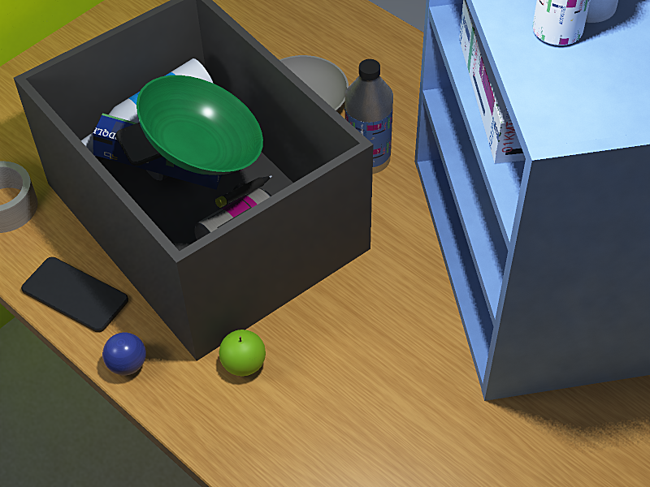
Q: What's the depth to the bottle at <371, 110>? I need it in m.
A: The bottle at <371, 110> sits about 1.56 meters away.
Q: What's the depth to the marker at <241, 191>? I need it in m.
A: The marker at <241, 191> sits about 1.53 meters away.
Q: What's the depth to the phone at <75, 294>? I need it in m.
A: The phone at <75, 294> sits about 1.52 meters away.
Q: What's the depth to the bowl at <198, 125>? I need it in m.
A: The bowl at <198, 125> sits about 1.50 meters away.
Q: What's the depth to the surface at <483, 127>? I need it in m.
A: The surface at <483, 127> sits about 1.29 meters away.
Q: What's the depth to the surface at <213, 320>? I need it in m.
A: The surface at <213, 320> sits about 1.43 meters away.
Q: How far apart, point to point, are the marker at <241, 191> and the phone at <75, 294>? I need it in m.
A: Looks like 0.27 meters.
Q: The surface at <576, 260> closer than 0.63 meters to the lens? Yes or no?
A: No.
